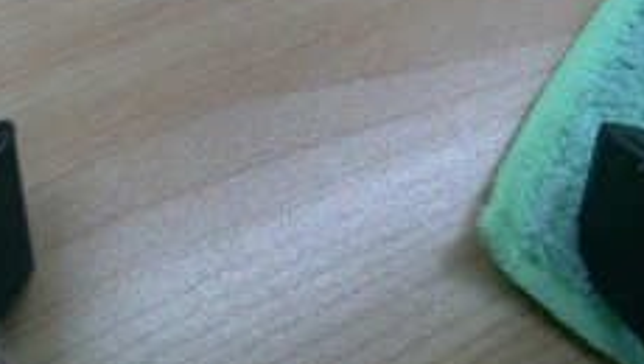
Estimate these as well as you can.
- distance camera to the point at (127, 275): 9.5 centimetres
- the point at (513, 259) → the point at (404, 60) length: 4.1 centimetres
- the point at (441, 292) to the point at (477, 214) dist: 1.5 centimetres
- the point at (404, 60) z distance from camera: 11.6 centimetres
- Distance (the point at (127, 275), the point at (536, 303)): 6.5 centimetres
